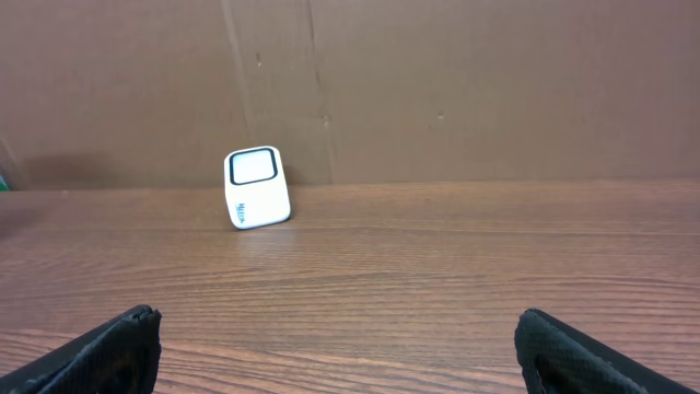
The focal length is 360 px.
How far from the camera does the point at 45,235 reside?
0.586 meters

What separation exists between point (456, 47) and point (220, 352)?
50.3 centimetres

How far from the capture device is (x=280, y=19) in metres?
0.558

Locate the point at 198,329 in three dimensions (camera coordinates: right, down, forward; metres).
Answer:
(-0.150, 0.136, 0.356)

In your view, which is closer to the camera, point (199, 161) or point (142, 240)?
point (142, 240)

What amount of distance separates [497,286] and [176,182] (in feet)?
2.117

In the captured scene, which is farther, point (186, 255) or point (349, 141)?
point (349, 141)

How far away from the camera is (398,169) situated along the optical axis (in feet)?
2.062

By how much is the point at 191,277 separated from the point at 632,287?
1.585 feet

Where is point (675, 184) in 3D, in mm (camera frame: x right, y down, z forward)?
(489, -16, 523)

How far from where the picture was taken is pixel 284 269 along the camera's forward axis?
43.3 cm

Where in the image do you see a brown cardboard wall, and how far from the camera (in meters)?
(438, 87), 0.556 meters

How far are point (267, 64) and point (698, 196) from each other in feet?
2.189

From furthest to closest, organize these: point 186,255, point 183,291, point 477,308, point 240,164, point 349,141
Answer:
point 349,141 → point 240,164 → point 186,255 → point 183,291 → point 477,308

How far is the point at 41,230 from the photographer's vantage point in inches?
24.04

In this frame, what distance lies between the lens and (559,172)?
1.887 ft

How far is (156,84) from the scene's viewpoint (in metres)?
0.652

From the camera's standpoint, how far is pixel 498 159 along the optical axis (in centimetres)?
58.6
